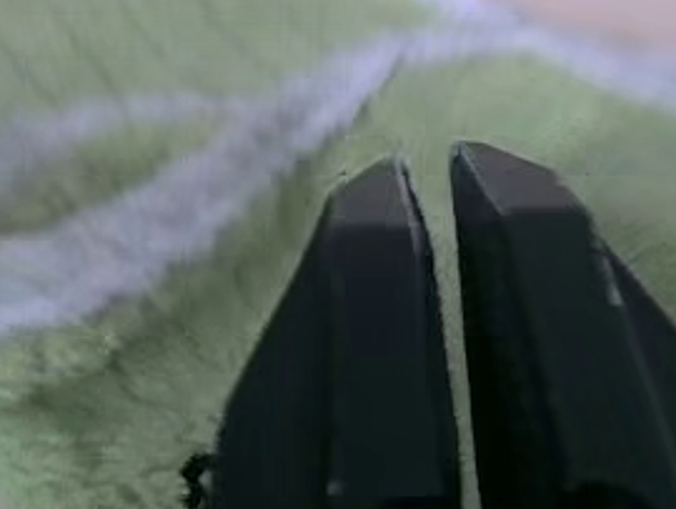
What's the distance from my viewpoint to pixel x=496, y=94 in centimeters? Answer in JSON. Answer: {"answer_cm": 17.2}
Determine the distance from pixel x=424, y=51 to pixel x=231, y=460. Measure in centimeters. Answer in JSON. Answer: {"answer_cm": 12.8}
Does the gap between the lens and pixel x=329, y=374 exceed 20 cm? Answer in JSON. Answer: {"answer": false}
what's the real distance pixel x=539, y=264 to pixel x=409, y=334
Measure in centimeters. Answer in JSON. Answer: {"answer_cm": 1.1}
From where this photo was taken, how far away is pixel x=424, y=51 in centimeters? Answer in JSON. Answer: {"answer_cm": 18.0}
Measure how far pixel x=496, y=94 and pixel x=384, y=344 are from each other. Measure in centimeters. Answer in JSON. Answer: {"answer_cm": 11.2}
